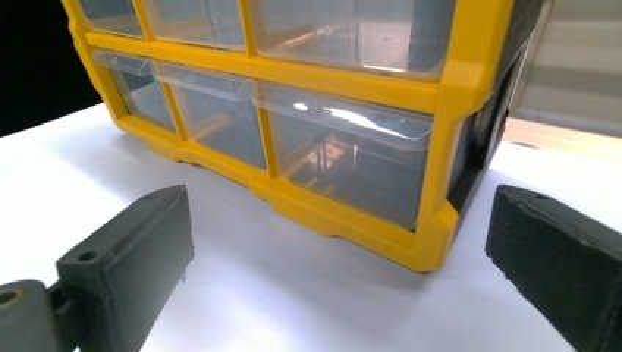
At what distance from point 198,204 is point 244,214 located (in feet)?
0.149

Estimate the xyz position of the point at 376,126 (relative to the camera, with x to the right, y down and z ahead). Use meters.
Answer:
(0.033, -0.024, 0.159)

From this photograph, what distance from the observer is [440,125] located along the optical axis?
0.451 feet

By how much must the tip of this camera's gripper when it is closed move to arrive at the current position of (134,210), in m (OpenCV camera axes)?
(-0.052, 0.002, -0.035)

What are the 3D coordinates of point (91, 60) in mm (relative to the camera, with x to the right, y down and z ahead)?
(-233, -122, 337)

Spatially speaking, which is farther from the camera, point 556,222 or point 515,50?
point 515,50

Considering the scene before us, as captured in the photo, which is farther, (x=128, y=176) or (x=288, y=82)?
(x=128, y=176)

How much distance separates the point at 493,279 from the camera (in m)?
0.193

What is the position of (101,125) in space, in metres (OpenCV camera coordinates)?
(-0.278, -0.067, 0.422)

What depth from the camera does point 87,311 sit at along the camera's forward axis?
0.059 metres

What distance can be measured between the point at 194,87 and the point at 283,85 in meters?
0.088

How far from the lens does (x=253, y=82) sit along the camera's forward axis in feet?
0.667

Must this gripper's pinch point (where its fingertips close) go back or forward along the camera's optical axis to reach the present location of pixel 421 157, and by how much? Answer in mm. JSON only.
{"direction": "forward", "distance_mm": 48}

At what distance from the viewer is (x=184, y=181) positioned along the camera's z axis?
305 mm

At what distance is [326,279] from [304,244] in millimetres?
34

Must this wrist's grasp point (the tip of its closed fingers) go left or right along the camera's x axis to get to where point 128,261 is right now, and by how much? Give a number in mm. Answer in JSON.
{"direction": "left", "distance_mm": 46}

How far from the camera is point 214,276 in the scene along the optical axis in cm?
21.1

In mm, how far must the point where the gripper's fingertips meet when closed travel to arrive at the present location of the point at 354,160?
88

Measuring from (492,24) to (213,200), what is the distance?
0.234 metres

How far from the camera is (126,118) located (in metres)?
0.375

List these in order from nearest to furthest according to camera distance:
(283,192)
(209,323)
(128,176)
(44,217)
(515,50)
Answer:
(515,50), (209,323), (283,192), (44,217), (128,176)

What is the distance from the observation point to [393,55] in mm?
149

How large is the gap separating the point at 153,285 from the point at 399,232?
0.153 m

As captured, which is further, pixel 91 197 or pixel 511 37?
pixel 91 197

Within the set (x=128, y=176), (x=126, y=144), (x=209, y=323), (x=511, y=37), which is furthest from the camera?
(x=126, y=144)

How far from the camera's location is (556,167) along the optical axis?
0.274m

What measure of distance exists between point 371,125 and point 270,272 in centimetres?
11.7
